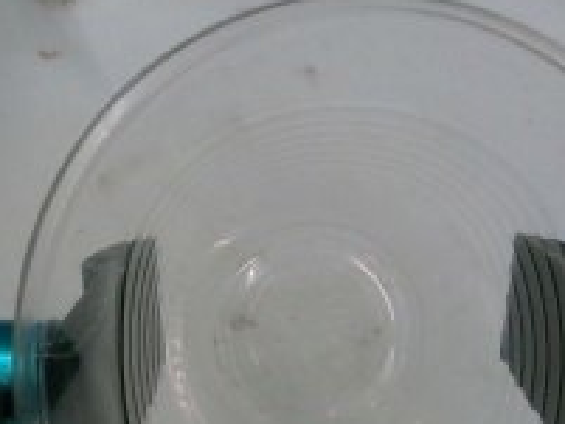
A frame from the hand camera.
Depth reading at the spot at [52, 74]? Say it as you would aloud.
thirty-one centimetres

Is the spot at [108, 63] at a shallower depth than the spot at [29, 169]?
no

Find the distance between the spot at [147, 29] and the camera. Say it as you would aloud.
thirty-four centimetres

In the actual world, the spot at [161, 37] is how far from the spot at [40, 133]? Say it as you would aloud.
nine centimetres

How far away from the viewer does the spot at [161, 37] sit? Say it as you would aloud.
thirty-three centimetres

